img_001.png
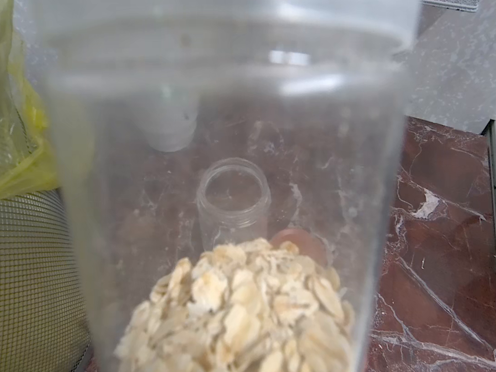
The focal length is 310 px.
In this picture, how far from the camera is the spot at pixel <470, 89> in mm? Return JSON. {"estimate_mm": 589}
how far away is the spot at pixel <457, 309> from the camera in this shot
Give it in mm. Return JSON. {"estimate_mm": 353}
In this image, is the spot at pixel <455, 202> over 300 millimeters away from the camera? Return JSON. {"estimate": true}
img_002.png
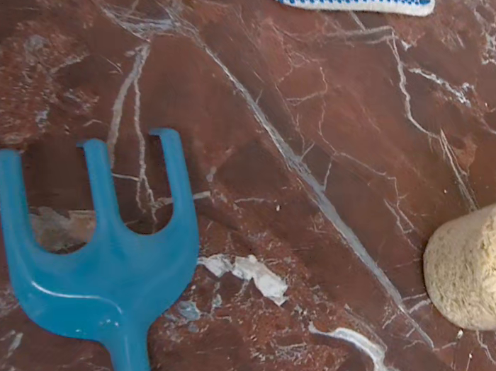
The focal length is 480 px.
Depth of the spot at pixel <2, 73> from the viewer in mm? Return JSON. {"estimate_mm": 256}
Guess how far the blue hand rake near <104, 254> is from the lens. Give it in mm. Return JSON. {"estimate_mm": 223}
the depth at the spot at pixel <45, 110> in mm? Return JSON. {"estimate_mm": 256}
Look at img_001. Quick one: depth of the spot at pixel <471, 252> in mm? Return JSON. {"estimate_mm": 405}
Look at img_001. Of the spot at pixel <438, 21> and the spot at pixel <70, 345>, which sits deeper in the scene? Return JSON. {"estimate": "spot at pixel <438, 21>"}
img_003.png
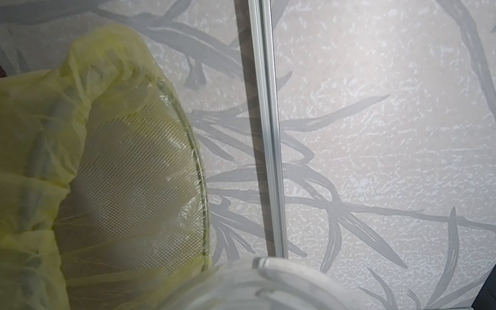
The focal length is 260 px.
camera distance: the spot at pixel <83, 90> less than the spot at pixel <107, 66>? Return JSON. {"estimate": true}
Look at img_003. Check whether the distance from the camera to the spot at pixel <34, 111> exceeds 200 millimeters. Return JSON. {"estimate": false}
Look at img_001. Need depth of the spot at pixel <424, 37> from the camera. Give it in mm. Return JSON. {"estimate_mm": 571}
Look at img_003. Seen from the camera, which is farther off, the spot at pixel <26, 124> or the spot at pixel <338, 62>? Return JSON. {"estimate": "spot at pixel <338, 62>"}
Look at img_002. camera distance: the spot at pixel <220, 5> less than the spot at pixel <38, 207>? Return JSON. {"estimate": false}
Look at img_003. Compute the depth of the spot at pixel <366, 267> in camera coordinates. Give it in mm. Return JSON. {"estimate_mm": 641}
